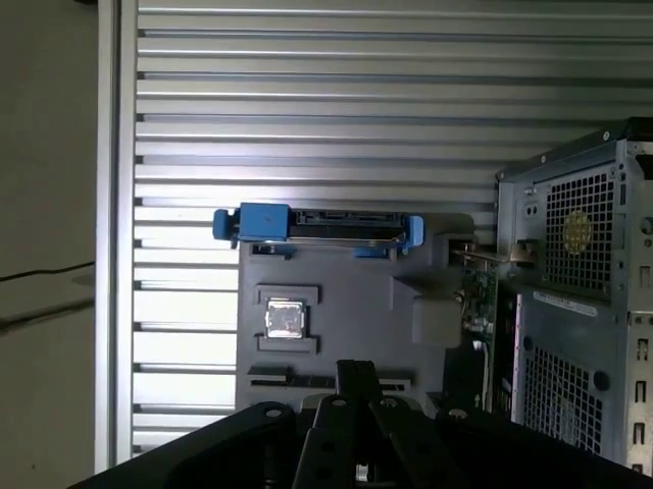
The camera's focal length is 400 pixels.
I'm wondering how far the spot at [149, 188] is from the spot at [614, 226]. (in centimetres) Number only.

36.7

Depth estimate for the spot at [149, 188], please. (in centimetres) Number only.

38.0

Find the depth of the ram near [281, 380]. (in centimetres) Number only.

35.2

